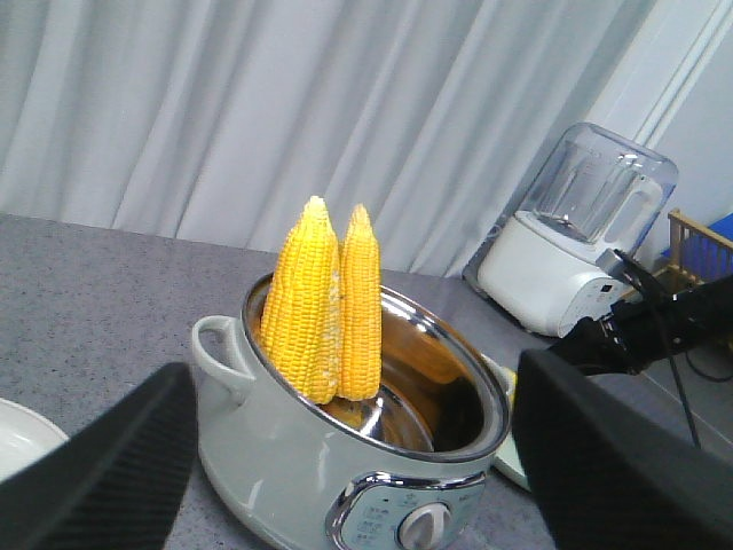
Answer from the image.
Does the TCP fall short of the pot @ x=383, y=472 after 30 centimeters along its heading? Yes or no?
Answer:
No
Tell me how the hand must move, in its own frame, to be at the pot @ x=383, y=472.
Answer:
2.3 centimeters right, 19.7 centimeters down, 18.9 centimeters forward
